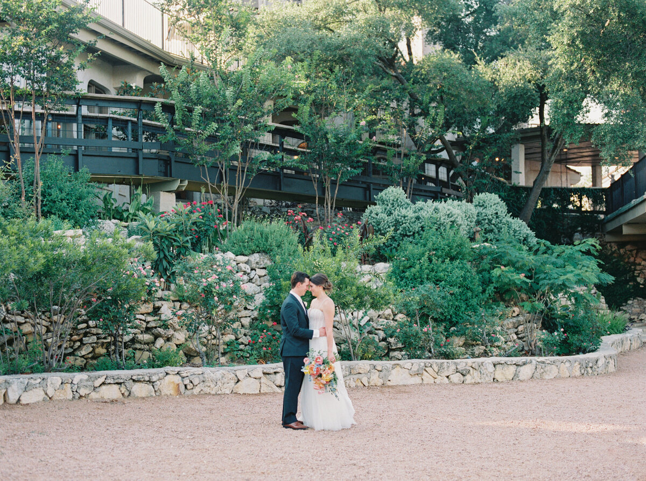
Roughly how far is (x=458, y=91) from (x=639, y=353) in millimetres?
9126

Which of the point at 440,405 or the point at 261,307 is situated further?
the point at 261,307

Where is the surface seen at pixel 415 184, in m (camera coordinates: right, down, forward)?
(3.03, -1.84, 18.80)

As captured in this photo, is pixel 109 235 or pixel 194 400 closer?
pixel 194 400

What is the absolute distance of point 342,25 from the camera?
18.5m

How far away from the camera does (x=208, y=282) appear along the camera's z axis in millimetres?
8703

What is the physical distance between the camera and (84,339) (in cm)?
883

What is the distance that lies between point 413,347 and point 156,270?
4.66 metres

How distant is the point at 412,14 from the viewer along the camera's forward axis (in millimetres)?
18109

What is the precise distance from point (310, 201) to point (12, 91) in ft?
29.0

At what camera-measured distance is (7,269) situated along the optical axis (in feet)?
21.2

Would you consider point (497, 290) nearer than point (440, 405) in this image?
No

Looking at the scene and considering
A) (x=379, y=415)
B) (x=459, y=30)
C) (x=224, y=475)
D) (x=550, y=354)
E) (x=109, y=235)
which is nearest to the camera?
(x=224, y=475)

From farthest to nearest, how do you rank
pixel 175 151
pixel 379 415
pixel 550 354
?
pixel 175 151 > pixel 550 354 > pixel 379 415

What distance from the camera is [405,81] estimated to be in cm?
1859

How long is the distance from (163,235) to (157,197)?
4.18 meters

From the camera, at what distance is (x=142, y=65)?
17281 millimetres

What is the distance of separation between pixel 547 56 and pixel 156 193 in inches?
483

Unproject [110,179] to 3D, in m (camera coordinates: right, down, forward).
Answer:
(-5.08, -1.45, 13.70)

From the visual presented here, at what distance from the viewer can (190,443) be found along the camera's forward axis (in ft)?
18.6

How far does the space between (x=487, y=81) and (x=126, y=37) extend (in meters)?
11.0

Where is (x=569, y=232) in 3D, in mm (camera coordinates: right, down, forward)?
(9404, -298, 21891)

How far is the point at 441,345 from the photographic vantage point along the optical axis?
10164 millimetres
